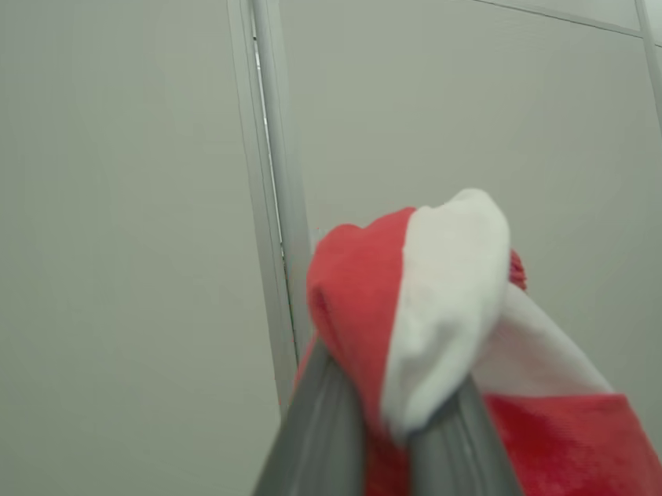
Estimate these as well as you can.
the spot at pixel [270, 384] z distance from camera: 515 mm.
the spot at pixel [207, 344] depth estimate: 493 mm.
camera-nearest of the spot at pixel [199, 279] and the spot at pixel [597, 174]: The spot at pixel [199, 279].
distance the spot at pixel [270, 384] to the spot at pixel [60, 63]: 446 mm.
